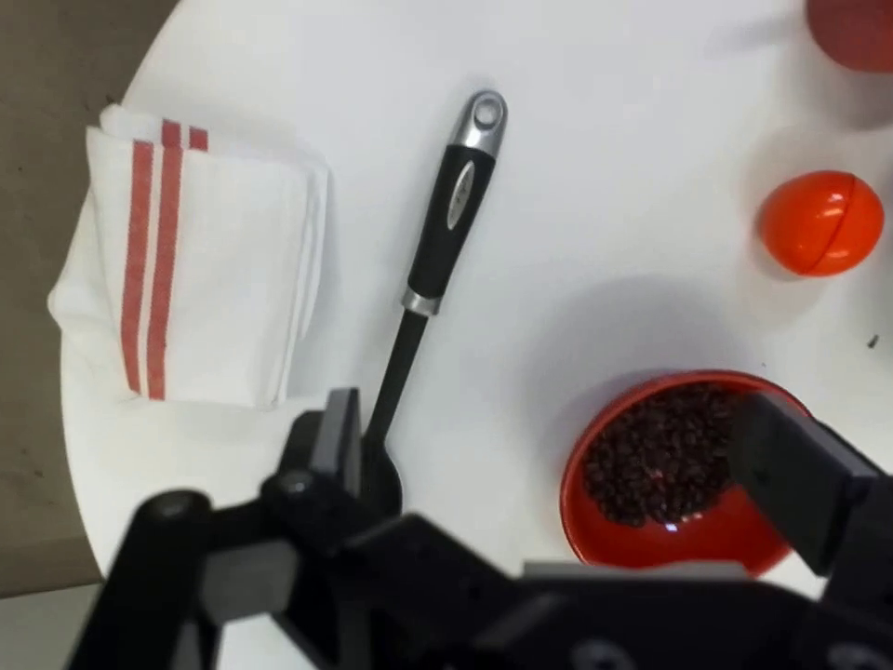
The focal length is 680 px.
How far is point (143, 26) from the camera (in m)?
1.136
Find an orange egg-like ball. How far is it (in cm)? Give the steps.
Position in the image: (821, 223)
Edge pixels: (798, 177), (845, 271)
Size in the image = sqrt((845 - 798)**2 + (271 - 177)**2) = 105 px
Actual size ~ 5.7 cm
Depth = focal length * actual size / size in the image = 680 * 5.7 / 105 = 36.9 cm
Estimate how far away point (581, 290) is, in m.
0.430
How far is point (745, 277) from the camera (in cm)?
42.8
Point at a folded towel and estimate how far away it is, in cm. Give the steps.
Position in the image: (228, 271)
Edge pixels: (161, 400), (220, 128)
Size in the image = sqrt((220 - 161)**2 + (400 - 128)**2) = 278 px
Actual size ~ 15.7 cm
Depth = focal length * actual size / size in the image = 680 * 15.7 / 278 = 38.4 cm
